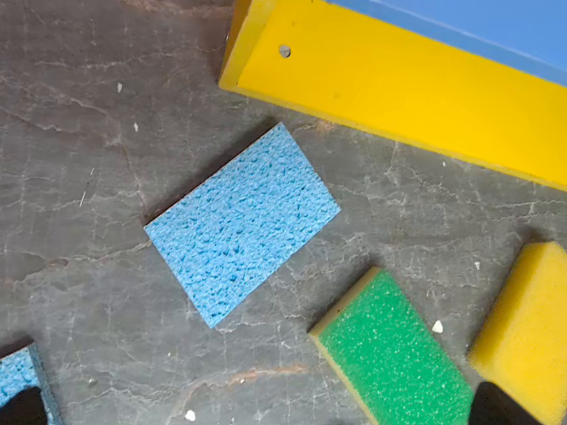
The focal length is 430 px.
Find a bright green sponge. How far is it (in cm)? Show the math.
Position in the image: (387, 357)
Edges: (359, 402), (439, 345)
Span in pixels = sqrt((439 - 359)^2 + (402 - 345)^2) = 98 px
True span ≈ 6.9 cm
Depth = focal length * true span / span in pixels = 430 * 6.9 / 98 = 30.3 cm
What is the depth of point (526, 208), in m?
0.370
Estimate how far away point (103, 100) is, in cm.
30.1
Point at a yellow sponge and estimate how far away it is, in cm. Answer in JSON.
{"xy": [532, 349], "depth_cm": 31.6}
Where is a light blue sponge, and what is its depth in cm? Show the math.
Position in the image: (225, 237)
Edges: (177, 278), (315, 171)
Span in pixels = sqrt((315 - 177)^2 + (278 - 171)^2) = 175 px
True span ≈ 11.9 cm
Depth = focal length * true span / span in pixels = 430 * 11.9 / 175 = 29.2 cm
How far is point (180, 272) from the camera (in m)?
0.279
